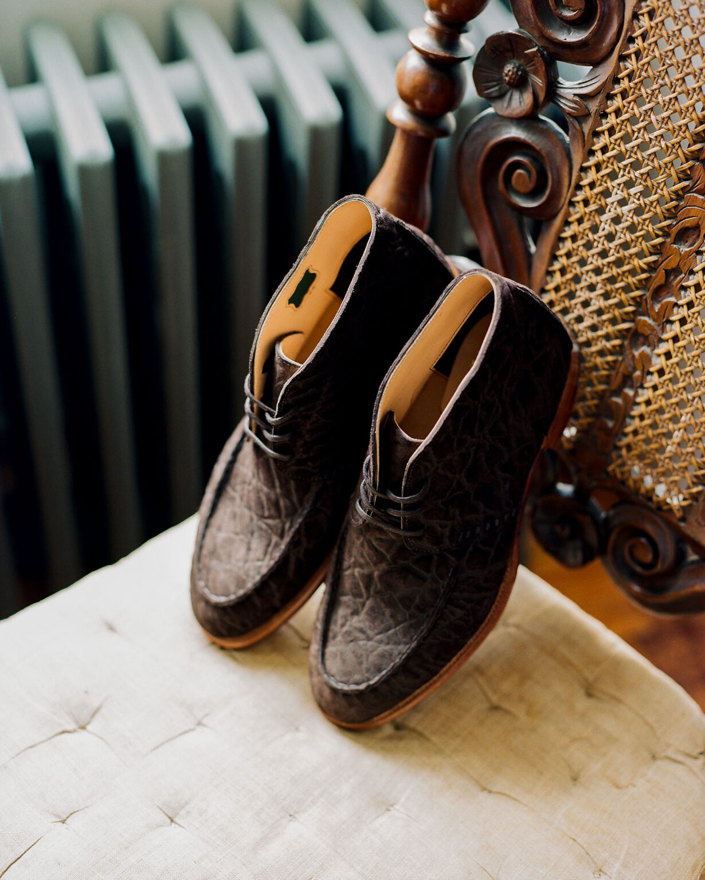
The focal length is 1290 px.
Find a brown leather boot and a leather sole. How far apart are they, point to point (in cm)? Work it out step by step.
Brown leather boot: pixel (440, 499), depth ~ 67.4 cm
Leather sole: pixel (505, 580), depth ~ 72.6 cm
Difference across the image ~ 6.3 cm
Depth difference = 72.6 - 67.4 = 5.2 cm
Straight-line distance = sqrt(difference across the image**2 + depth difference**2) = sqrt(6.3**2 + 5.2**2) = 8.2 cm
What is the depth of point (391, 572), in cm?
70.4
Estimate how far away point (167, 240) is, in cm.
89.7
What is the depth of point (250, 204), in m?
0.908
